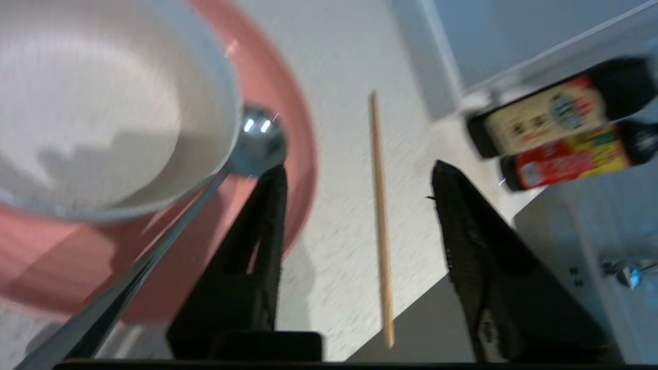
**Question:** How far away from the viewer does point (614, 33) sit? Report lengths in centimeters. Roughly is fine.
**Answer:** 29 cm

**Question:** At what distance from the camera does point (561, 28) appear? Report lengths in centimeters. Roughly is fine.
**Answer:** 29 cm

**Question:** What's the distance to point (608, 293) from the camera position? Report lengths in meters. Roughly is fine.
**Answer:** 0.76 m

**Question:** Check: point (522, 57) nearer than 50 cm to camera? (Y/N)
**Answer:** Y

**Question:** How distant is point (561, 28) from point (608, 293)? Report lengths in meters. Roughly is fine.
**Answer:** 0.75 m

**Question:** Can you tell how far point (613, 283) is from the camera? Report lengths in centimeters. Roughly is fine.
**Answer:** 76 cm

